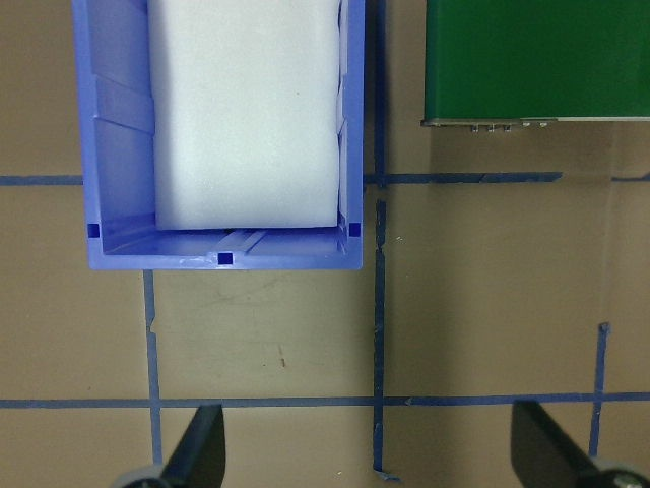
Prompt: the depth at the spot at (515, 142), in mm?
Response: 465 mm

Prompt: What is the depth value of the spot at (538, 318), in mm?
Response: 491 mm

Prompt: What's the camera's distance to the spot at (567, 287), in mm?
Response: 487 mm

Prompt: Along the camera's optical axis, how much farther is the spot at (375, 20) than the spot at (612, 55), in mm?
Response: 62 mm

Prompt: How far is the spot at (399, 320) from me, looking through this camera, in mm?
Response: 491 mm

